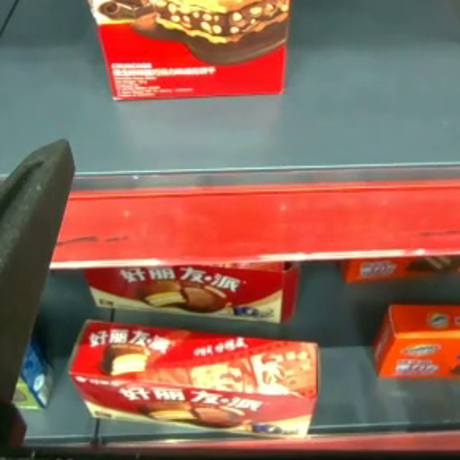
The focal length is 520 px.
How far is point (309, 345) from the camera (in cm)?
48.1
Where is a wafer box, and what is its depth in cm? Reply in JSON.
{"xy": [454, 342], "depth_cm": 52.4}
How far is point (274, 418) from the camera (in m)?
0.495
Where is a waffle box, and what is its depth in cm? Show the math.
Location: (212, 381)
Endpoints: (72, 367), (316, 392)
Span in the image = sqrt((316 - 72)**2 + (392 - 367)**2) = 245 px
Physical span ~ 22.4 cm
Depth = focal length * physical span / span in the image = 520 * 22.4 / 245 = 47.5 cm
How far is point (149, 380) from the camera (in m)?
0.467
